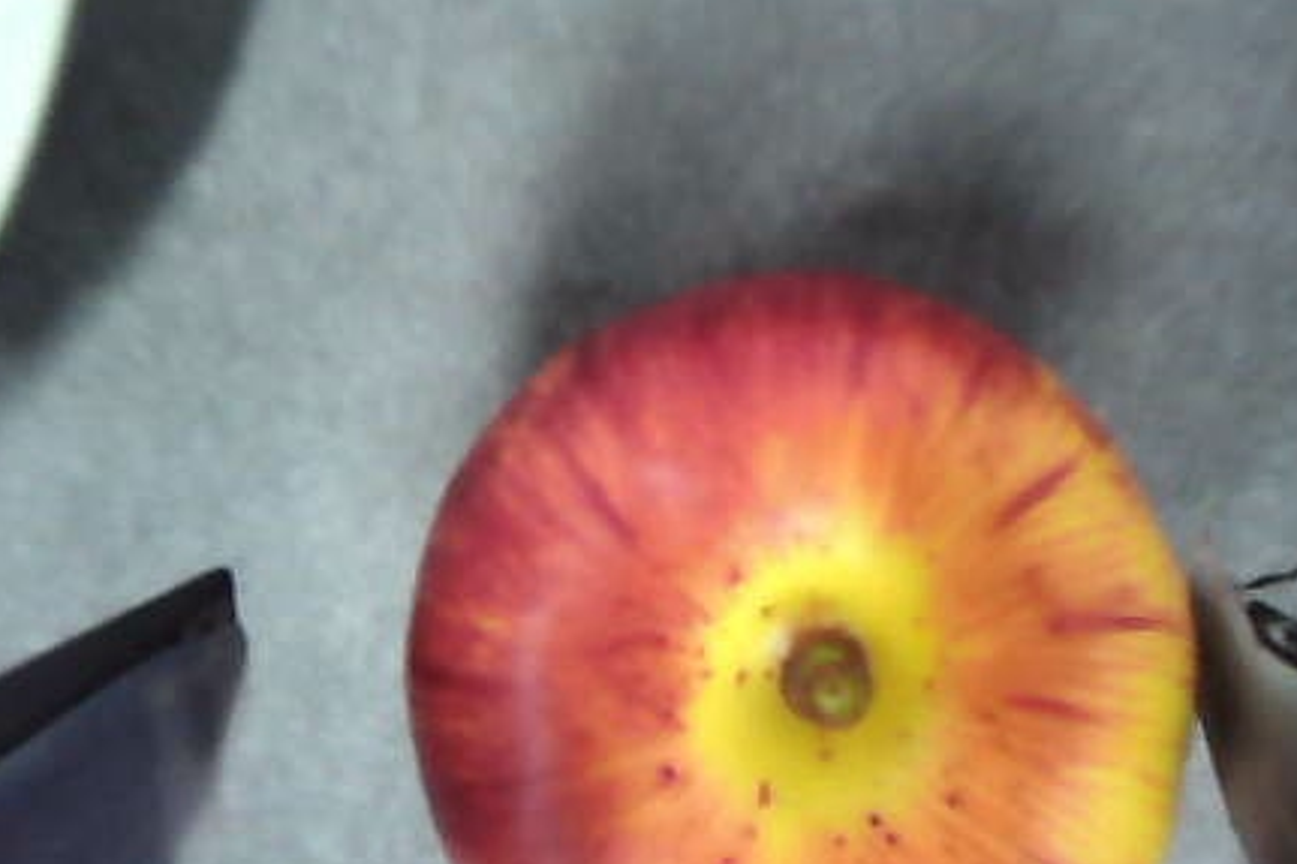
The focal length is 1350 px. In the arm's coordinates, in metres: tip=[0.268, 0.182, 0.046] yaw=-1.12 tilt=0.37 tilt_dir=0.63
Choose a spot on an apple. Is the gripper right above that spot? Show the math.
Apple: at (811, 666)
Where the gripper would land: (726, 610)
Offset right in the image ≈ 0.008 m
Offset up in the image ≈ 0.001 m
Image right, in the arm's axes = (cos(yaw), sin(yaw)) = (cos(-1.12), sin(-1.12)) = (0.436, -0.900)
Image up, in the arm's axes = (-sin(yaw), cos(yaw)) = (0.900, 0.436)
Move = offset right · image right + offset up · image up = 0.008 · (0.436, -0.900) + 0.001 · (0.900, 0.436) = (0.004, -0.007) m
New position = tip + move = (0.268, 0.182) + (0.004, -0.007) = (0.272, 0.175) m
Length of the move = √(0.004² + (-0.007)²) = 0.008 m
Lined up (within 0.02 m)? 0.008 < 0.02, so yes
